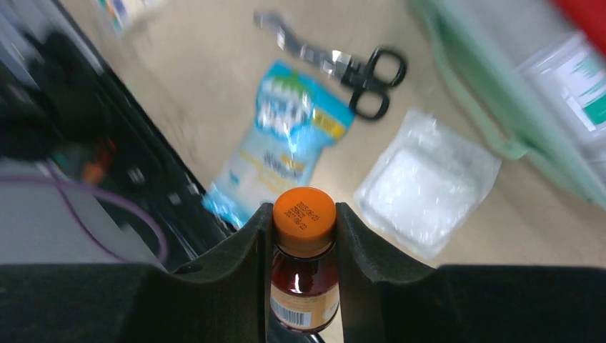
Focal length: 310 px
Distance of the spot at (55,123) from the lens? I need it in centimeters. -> Somewhere near 27.7 cm.
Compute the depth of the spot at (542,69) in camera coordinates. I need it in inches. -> The spot at (542,69) sits about 7.6 in away.
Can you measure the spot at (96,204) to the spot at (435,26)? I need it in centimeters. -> roughly 42.5 cm
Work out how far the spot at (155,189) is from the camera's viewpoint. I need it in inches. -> That's 14.1 in.
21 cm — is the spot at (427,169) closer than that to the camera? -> Nope.
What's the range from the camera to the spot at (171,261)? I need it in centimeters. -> It's 37.3 cm away.
